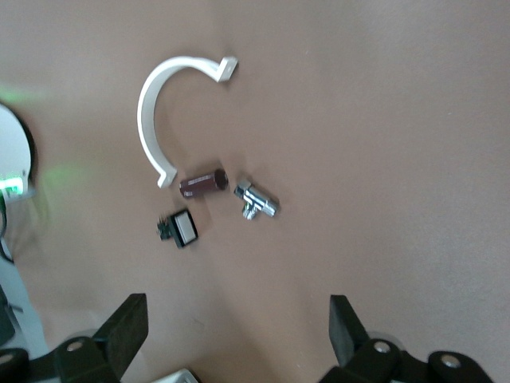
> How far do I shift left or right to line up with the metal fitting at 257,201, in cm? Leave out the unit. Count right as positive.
1.0
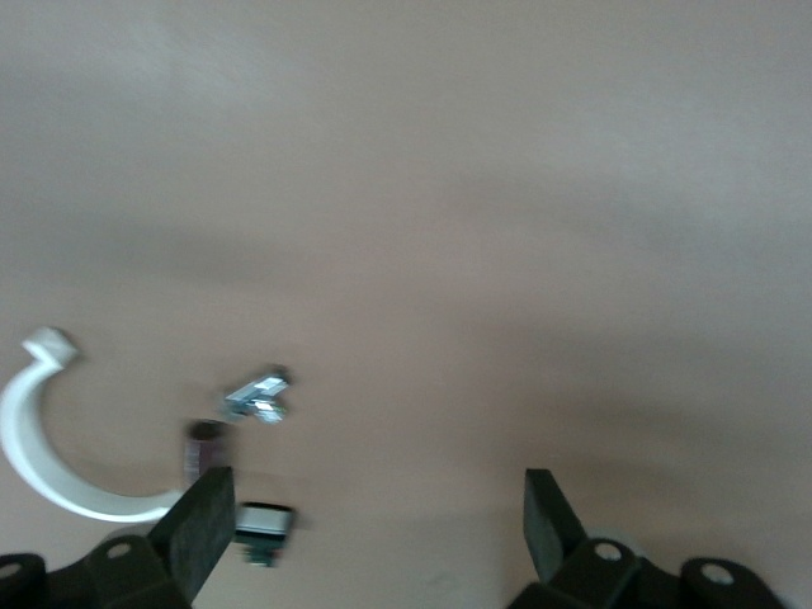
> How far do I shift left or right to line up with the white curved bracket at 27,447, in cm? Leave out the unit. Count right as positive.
-31.1
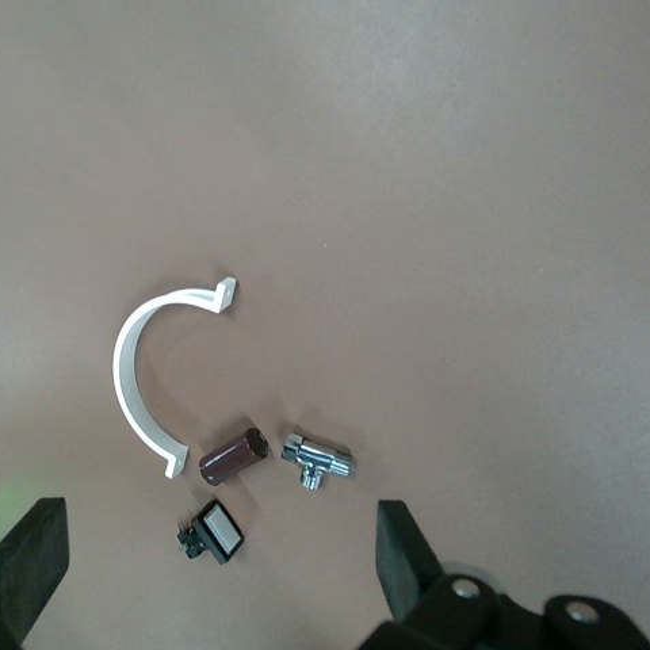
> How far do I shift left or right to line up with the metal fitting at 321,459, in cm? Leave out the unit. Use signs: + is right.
6.6
